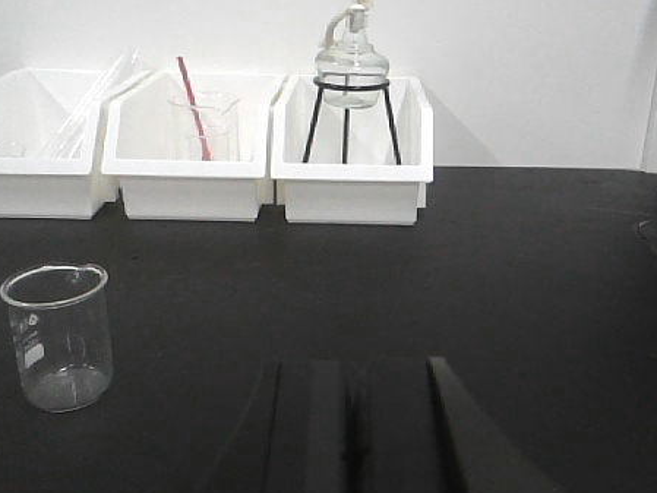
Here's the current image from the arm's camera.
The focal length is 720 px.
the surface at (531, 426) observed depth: 42.2cm
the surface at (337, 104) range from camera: 73.1cm
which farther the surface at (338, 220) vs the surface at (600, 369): the surface at (338, 220)
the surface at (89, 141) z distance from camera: 68.7cm
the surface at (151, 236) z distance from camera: 68.1cm
